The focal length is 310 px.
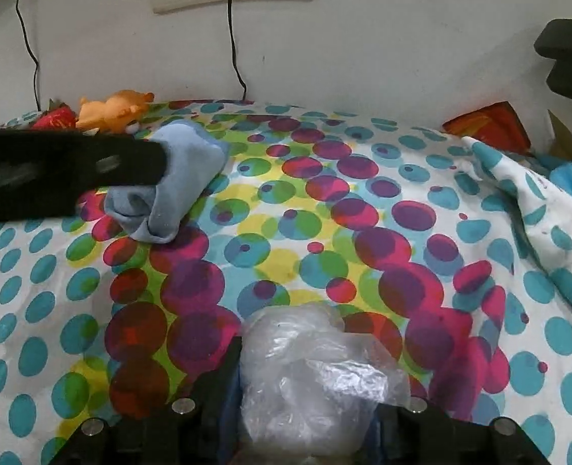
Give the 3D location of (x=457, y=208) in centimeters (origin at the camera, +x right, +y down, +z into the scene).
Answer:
(11.4, -1.9, 18.8)

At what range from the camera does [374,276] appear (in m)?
0.152

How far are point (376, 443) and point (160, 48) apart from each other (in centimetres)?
38.0

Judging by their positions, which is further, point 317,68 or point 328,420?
point 317,68

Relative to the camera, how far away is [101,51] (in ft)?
0.972

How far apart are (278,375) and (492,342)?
8.8 centimetres

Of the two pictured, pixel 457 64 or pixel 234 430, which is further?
pixel 457 64

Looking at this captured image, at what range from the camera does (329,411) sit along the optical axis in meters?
0.076

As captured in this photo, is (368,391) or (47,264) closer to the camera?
(368,391)

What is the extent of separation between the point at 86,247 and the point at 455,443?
214 mm

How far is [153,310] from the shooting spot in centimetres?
14.2

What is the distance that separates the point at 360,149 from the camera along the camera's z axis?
0.238m

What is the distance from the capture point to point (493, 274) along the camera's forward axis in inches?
5.10

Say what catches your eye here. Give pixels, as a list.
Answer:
- crumpled clear plastic bag [312,379]

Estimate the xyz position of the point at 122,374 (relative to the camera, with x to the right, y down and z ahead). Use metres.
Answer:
(-0.075, 0.062, 0.117)

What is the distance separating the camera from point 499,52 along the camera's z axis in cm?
19.8

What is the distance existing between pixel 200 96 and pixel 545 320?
0.370 m

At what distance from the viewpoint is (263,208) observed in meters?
0.191
